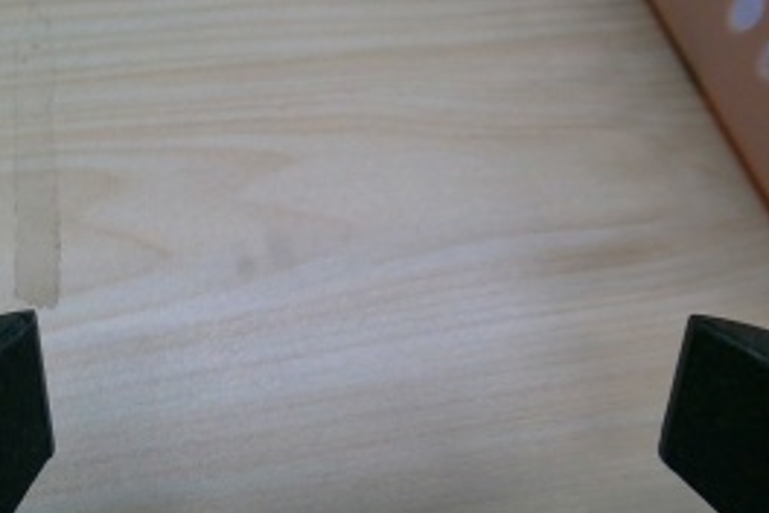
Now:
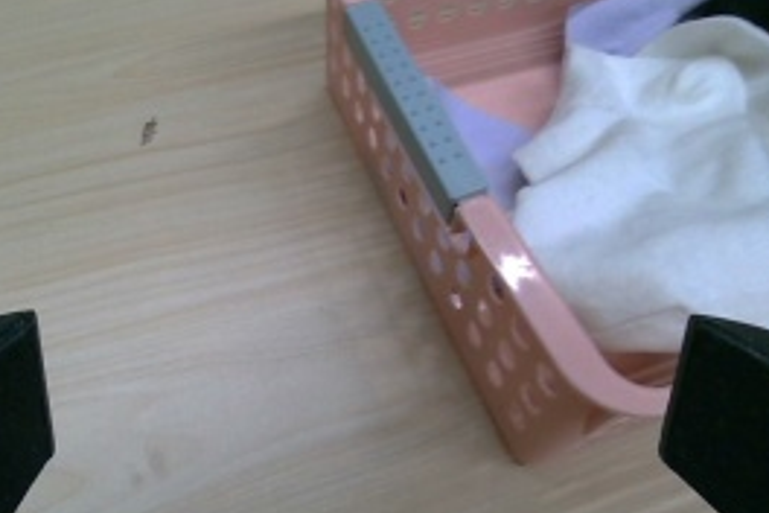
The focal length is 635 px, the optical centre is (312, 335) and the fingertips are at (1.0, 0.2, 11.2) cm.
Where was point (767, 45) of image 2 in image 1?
out of view
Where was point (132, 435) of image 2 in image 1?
[244, 206]
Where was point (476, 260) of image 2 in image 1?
out of view
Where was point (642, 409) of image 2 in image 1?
out of view
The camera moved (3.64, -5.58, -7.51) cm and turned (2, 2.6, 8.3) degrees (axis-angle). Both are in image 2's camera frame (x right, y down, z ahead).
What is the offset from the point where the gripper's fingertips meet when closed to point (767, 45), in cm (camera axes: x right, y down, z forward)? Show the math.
Same point in image 1: out of view, so can't triangulate
Depth by eye: about 23.3 cm
Right of the camera: about 16.9 cm
Down from the camera: about -10.8 cm
From the fingertips = (right, down, depth) - fingertips = (16.9, -10.8, 23.3) - (1.0, 0.2, 11.2) = (15.9, -11.0, 12.1) cm
Would closing now pinch that exact spot? no
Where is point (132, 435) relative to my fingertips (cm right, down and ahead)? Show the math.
Same point in image 1: (244, 206)
Lens distortion: small
With the camera's turn undone = (244, 206) rotated by (-2, -2.6, -8.3) degrees = (199, 241)
Shift in y = 241 - 435 = -194 px
Pixels from centre = 241 - 335 = -94 px
Depth = (focal length * move down - pixels from centre * move ahead) / shift = (635 * (-5.58) - (-94) * (-7.51)) / (-194) = (-3543.3 - 705.94) / (-194) = -4249.24 / (-194) = 21.9 cm
Right of the camera = (x - centre x) * depth / focal length = (132 - 312) * 21.9 / 635 = -6.2 cm
Down from the camera = (y - centre y) * depth / focal length = (435 - 335) * 21.9 / 635 = 3.4 cm
From the fingertips = (right, down, depth) - fingertips = (-6.2, 3.4, 21.9) - (1.0, 0.2, 11.2) = (-7.2, 3.2, 10.7) cm
Would closing now pinch that exact spot? no
